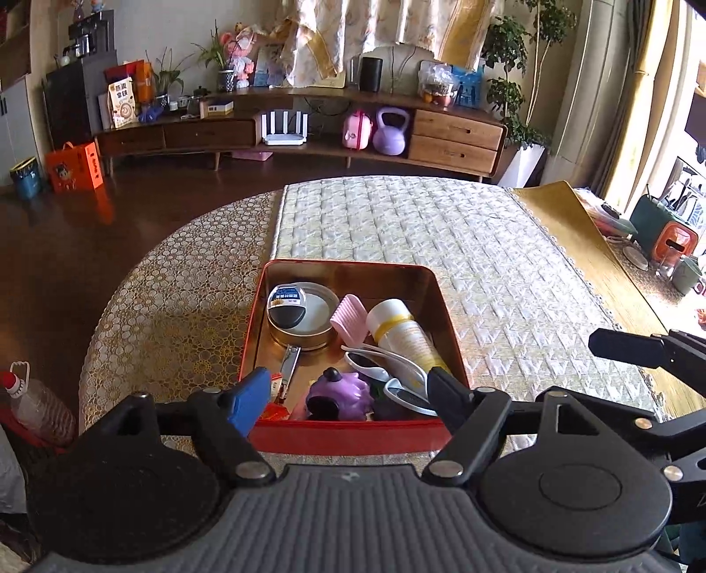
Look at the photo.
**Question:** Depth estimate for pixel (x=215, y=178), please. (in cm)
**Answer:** 170 centimetres.

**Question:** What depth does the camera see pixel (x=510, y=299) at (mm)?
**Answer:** 427 millimetres.

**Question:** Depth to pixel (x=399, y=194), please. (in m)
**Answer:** 0.62 metres.

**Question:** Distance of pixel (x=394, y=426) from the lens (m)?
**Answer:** 0.22 metres.

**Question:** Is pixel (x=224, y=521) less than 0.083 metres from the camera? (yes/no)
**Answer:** Yes.

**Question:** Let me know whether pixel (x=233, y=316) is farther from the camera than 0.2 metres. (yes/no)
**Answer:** Yes.

